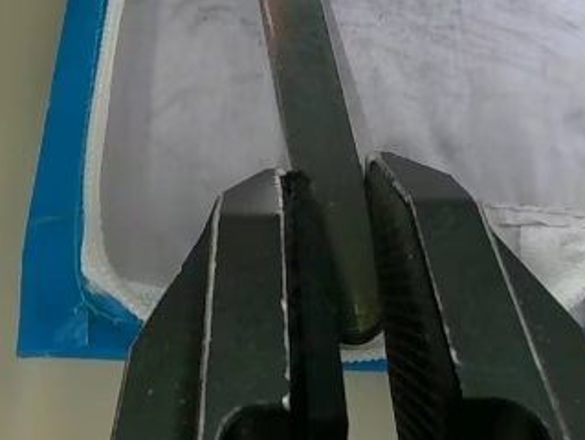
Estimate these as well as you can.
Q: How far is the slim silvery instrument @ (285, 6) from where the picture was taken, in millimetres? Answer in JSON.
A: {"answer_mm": 115}
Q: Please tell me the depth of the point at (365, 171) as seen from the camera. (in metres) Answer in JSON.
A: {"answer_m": 0.106}
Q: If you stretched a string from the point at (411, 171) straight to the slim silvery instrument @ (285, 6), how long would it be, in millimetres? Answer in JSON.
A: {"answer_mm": 38}
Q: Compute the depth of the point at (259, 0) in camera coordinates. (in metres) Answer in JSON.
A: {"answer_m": 0.116}
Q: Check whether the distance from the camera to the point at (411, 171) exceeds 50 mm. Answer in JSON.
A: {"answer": true}
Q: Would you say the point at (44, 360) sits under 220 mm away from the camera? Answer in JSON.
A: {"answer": true}
